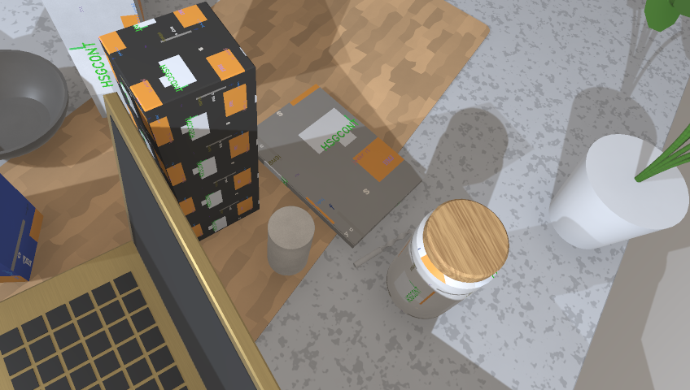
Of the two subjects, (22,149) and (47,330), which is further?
(22,149)

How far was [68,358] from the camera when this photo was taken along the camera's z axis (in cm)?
38.1

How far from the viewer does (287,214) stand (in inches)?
15.84

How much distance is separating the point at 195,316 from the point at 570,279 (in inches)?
15.62

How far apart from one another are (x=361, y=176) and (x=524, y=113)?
0.248 metres

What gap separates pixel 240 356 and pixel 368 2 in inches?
21.71

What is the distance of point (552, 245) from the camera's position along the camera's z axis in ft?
1.696

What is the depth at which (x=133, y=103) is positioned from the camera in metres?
0.298

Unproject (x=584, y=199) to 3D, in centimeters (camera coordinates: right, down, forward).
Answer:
(23.6, 0.4, 45.8)

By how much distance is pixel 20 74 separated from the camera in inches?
19.20

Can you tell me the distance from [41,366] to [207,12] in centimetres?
30.9

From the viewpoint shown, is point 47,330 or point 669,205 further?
point 669,205

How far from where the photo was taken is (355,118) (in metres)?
0.541

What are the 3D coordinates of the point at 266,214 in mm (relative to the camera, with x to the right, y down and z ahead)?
(-81, 20, 480)

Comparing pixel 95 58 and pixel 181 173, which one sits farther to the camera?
pixel 95 58

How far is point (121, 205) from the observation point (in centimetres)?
46.1

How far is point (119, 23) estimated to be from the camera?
1.330 feet
